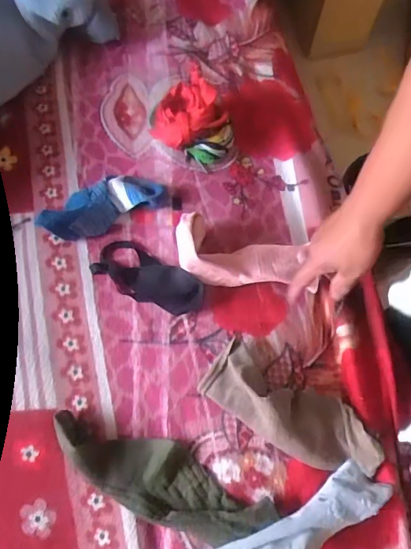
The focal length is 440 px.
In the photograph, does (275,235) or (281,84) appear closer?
(275,235)

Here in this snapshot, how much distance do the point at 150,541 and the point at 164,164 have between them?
0.47 metres

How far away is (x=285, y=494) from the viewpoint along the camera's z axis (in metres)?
0.49

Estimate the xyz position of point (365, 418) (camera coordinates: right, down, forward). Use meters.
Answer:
(0.190, 0.171, 0.523)

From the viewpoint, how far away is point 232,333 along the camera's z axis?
549 mm

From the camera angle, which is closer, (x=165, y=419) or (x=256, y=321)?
(x=165, y=419)

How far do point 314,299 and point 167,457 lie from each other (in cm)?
26.7

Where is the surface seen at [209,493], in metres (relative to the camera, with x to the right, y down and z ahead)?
(0.004, 0.242, 0.488)

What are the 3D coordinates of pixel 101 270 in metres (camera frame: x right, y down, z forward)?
(-0.135, -0.006, 0.568)

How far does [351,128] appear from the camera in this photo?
1.23 metres

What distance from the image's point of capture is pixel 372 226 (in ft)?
1.33

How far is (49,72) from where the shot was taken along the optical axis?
0.67 m

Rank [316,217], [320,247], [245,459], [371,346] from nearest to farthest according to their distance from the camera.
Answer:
1. [320,247]
2. [245,459]
3. [371,346]
4. [316,217]

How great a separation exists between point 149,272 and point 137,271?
0.02 meters

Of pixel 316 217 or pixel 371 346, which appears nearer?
pixel 371 346

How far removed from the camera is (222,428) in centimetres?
51.1

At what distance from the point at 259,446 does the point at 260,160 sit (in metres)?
0.39

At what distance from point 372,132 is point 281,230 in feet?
2.63

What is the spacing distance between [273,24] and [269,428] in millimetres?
651

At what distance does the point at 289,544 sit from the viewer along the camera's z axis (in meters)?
0.44

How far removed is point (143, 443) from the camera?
0.50m

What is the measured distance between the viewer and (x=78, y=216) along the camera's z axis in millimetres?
563

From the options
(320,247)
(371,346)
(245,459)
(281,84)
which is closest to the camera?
(320,247)
